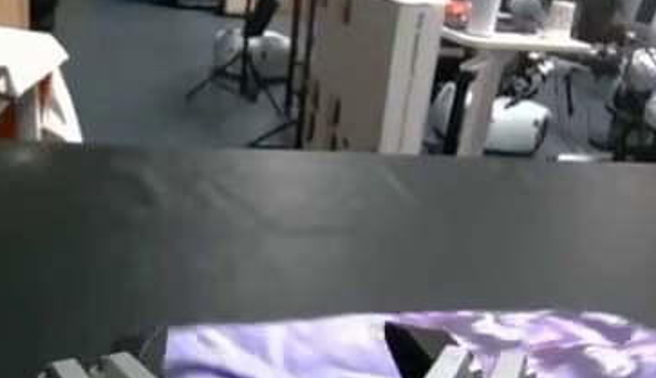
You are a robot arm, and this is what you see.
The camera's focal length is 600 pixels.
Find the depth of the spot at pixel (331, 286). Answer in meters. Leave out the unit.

0.466

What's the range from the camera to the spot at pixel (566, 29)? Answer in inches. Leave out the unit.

64.1

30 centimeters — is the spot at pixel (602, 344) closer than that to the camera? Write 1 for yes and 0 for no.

0

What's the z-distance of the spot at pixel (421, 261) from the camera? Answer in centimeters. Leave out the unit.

52.1

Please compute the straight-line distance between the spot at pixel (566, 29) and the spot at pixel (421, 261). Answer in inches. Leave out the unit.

51.8

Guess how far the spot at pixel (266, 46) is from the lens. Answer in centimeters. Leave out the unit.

378.2

